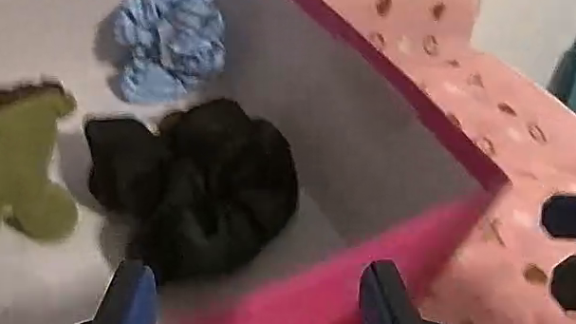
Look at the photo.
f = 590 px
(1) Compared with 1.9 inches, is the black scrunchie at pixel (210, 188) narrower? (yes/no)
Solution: no
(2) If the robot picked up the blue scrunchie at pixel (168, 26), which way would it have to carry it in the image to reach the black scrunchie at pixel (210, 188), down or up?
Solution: down
